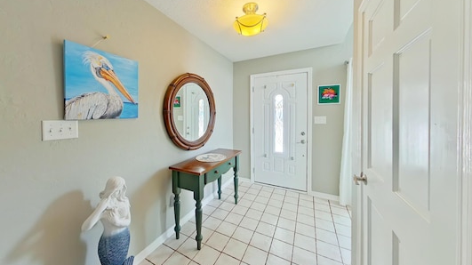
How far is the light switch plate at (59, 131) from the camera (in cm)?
107.7
